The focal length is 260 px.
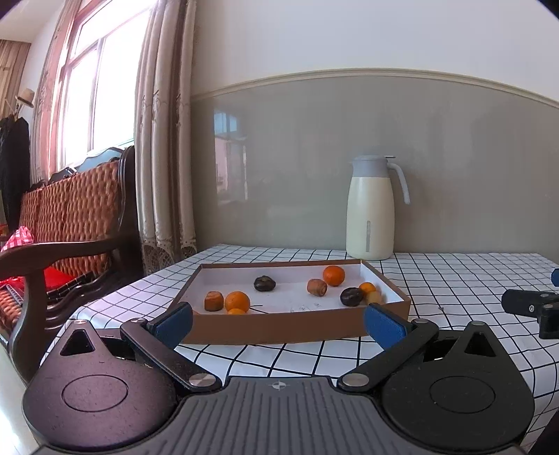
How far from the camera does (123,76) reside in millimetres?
1051

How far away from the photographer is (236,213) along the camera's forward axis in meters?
0.883

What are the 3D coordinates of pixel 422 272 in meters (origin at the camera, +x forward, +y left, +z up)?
(0.546, -0.339, -0.077)

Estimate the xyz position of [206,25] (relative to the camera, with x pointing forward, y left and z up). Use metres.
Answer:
(0.791, 0.308, 0.909)

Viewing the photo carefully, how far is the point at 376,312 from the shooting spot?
4.85 inches

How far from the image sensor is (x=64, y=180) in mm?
1023

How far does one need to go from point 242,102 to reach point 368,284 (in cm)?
72.0

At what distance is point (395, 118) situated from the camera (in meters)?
0.668

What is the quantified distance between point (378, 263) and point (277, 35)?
0.839 meters

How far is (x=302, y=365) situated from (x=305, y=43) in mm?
927

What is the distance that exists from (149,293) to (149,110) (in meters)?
0.651

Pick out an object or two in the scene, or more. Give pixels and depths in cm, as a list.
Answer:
- fruit-filled box (293,324): 31.6 cm

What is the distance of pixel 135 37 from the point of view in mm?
984

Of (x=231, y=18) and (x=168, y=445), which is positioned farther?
(x=231, y=18)

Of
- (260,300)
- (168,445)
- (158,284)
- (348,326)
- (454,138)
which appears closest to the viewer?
(168,445)

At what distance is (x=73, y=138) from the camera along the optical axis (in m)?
1.287

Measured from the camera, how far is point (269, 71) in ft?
2.503

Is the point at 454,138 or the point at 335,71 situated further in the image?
the point at 335,71
